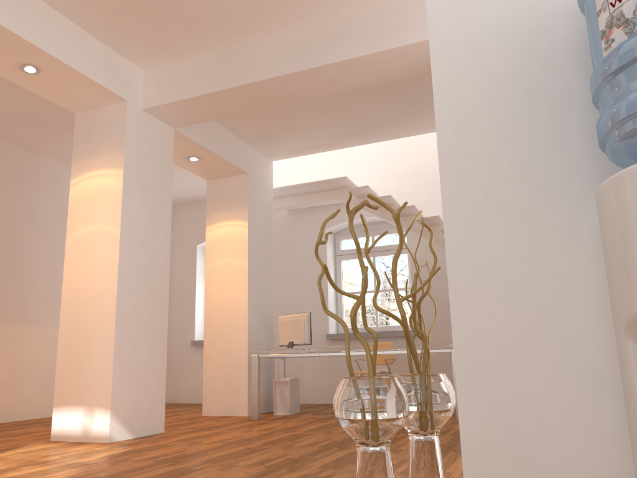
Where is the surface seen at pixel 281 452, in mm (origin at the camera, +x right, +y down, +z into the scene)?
(-249, 1438, 3713)

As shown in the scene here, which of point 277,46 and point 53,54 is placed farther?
point 277,46

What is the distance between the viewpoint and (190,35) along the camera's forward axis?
4.80 metres

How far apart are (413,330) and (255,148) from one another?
5.91 m

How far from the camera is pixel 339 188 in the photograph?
7.88 m

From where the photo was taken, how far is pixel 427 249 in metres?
7.95

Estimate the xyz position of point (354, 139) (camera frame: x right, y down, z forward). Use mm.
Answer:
(462, -1289, 7120)

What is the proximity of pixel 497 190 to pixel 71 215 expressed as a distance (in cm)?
458

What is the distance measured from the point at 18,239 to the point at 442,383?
6.73 metres

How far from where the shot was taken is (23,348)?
680 centimetres

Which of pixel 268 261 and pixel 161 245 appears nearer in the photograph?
pixel 161 245

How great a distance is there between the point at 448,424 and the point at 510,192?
421 cm

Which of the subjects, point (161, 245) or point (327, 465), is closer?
point (327, 465)

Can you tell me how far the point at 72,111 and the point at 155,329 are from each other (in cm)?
223

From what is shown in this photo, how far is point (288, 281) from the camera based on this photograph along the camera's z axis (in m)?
8.73

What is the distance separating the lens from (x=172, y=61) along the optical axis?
521 cm

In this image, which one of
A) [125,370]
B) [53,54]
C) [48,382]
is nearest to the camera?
[53,54]

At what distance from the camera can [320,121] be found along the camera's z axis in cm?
658

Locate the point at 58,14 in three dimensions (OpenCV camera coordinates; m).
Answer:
(-2.09, -1.81, 4.44)

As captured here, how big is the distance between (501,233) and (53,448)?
4.10m

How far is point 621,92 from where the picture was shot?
100 centimetres

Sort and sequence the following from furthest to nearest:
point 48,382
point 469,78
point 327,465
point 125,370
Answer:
1. point 48,382
2. point 125,370
3. point 327,465
4. point 469,78

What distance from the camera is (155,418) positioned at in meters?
4.98
